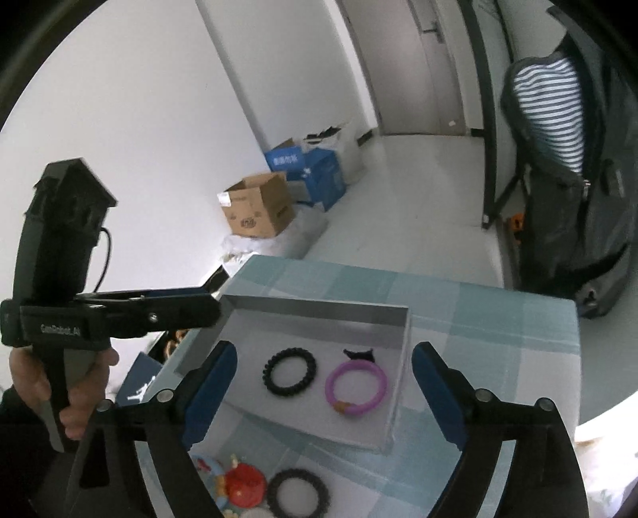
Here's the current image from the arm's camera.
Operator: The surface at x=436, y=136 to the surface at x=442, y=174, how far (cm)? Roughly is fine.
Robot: About 89 cm
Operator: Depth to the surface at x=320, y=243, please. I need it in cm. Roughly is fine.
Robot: About 108 cm
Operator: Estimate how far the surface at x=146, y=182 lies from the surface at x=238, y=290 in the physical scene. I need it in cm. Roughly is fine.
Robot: About 81 cm
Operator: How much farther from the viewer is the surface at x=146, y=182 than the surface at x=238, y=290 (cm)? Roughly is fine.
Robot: About 40 cm
